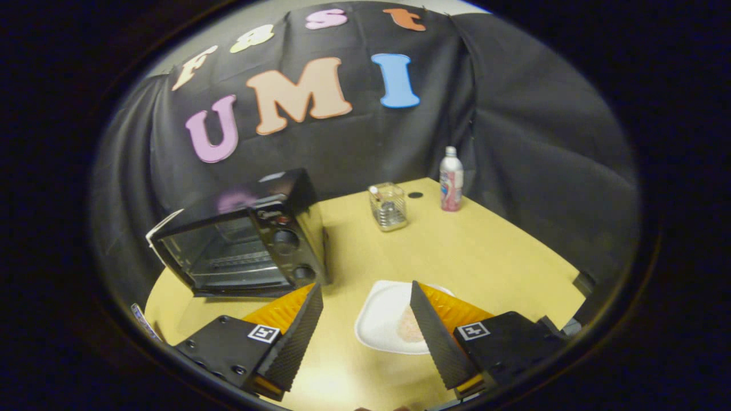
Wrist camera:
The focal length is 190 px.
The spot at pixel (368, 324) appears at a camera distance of 0.220 m.
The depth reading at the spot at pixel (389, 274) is 0.317 m.
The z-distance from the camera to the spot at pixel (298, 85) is 0.480 m.
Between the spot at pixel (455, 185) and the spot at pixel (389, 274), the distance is 0.297 m.
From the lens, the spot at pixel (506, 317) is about 0.061 m away.
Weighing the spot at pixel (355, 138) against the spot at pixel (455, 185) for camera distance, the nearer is the spot at pixel (455, 185).
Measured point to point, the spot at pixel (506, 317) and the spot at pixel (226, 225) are 0.575 m apart.
